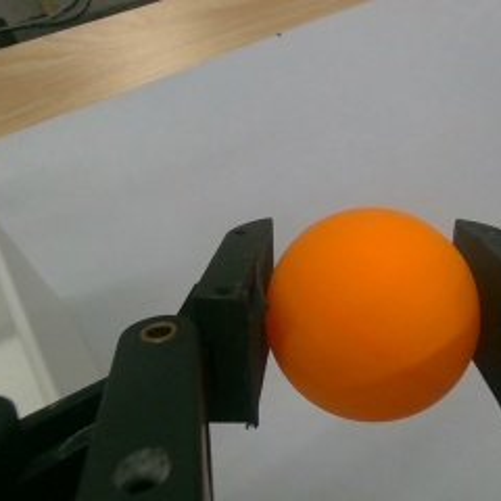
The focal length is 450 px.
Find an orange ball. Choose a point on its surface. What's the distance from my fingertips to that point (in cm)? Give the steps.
Where the fingertips would meet: pixel (357, 258), depth ~ 11.2 cm
Orange ball: pixel (374, 318), depth ~ 7.9 cm
Forward = object depth - fingertip depth = 7.9 - 11.2 = -3.3 cm
Right of the fingertips ~ 0.0 cm
Down from the fingertips ~ 1.0 cm
Distance = sqrt(forward**2 + right**2 + down**2) = sqrt((-3.3)**2 + 0.0**2 + 1.0**2) = 3.4 cm
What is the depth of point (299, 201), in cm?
25.7
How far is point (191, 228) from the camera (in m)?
0.244
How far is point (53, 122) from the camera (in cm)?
27.3
